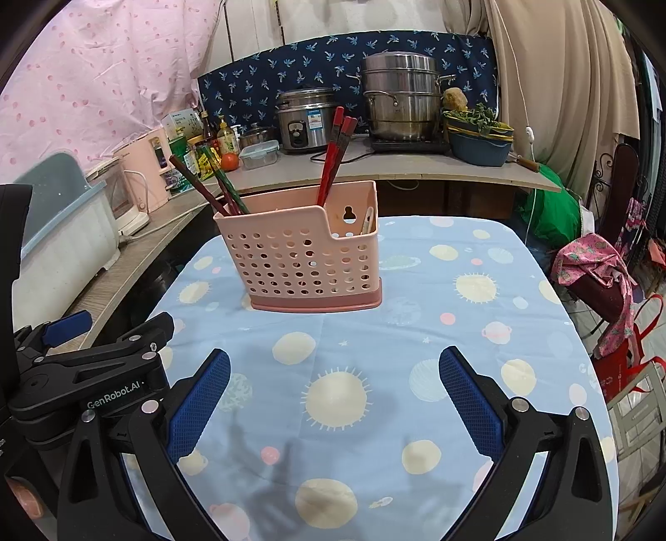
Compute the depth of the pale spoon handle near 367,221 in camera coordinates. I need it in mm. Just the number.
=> 305
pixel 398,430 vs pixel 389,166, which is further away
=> pixel 389,166
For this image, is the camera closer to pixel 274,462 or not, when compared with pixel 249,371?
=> yes
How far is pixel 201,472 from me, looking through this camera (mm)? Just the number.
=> 182
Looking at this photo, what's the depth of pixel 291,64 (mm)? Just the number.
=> 856
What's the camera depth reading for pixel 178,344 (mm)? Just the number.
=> 320
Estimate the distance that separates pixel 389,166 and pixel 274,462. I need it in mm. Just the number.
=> 735
